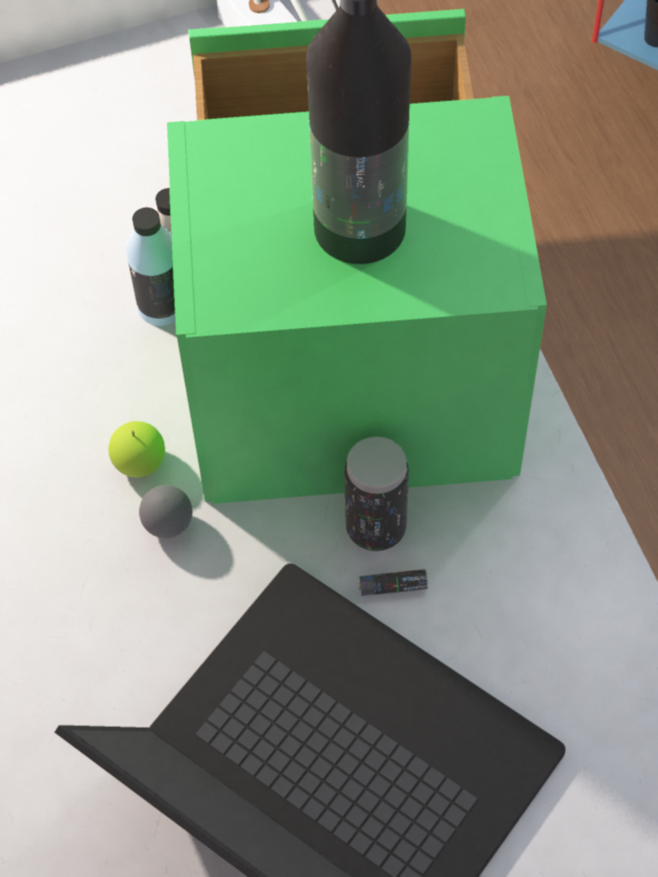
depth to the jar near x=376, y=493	1.71 meters
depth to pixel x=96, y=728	1.58 meters
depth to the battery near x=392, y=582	1.78 meters
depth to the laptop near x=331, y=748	1.69 meters
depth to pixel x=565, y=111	3.00 meters
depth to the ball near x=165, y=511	1.79 meters
